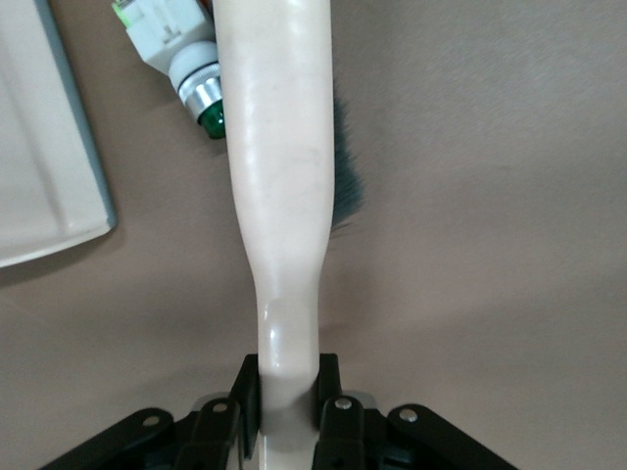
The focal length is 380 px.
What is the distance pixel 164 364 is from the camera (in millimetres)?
199

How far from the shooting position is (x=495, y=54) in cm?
16.2

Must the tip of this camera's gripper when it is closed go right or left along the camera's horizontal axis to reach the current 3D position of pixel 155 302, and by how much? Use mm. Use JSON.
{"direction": "left", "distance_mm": 72}

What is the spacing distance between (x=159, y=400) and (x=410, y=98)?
0.20 meters

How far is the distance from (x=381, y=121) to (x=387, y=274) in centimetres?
7.0

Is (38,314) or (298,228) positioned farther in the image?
(38,314)

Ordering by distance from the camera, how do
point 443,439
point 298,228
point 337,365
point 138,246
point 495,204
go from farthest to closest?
point 138,246, point 495,204, point 337,365, point 298,228, point 443,439

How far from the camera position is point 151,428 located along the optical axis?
0.10 meters

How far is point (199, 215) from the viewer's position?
18.7 cm

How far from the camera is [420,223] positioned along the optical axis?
17.4cm

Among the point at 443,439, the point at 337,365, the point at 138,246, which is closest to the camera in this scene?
the point at 443,439

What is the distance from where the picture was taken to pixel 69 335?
0.664 feet

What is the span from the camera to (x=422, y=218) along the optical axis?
0.571 ft

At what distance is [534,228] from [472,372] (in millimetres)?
73

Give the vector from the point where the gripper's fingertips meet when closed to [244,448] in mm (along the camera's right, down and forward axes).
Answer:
(-12, 9, -42)

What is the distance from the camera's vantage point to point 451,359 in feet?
0.59

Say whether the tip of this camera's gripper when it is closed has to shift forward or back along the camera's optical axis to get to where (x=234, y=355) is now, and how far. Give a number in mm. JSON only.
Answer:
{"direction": "forward", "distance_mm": 30}

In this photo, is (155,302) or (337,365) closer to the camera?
(337,365)

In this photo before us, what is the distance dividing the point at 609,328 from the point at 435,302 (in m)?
0.08

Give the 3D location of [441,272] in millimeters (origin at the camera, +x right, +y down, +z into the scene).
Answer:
(58, 17, 176)

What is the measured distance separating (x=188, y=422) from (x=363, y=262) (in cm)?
9.9

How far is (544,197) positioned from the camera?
167mm

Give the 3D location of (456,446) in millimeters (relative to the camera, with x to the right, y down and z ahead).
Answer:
(36, 53, 96)

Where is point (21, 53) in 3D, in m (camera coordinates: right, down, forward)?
(-0.134, -0.083, 0.170)

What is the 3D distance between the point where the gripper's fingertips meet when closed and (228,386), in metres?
0.05

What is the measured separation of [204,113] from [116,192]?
0.07 m

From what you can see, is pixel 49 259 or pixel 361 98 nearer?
pixel 361 98
